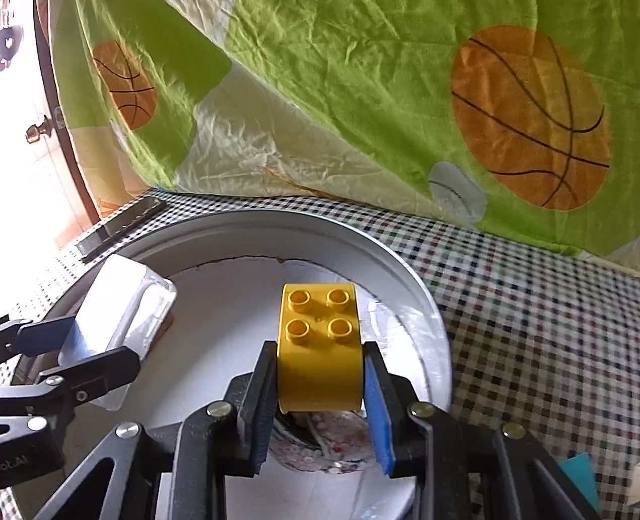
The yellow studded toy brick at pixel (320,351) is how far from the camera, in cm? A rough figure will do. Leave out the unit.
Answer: 11
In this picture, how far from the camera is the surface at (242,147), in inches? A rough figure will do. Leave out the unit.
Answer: 14
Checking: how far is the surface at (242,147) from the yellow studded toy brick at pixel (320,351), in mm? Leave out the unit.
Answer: 320
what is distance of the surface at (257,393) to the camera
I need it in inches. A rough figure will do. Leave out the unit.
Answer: 3
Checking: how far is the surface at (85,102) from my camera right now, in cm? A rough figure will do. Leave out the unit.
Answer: 41
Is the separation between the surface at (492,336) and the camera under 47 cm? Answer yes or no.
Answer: yes
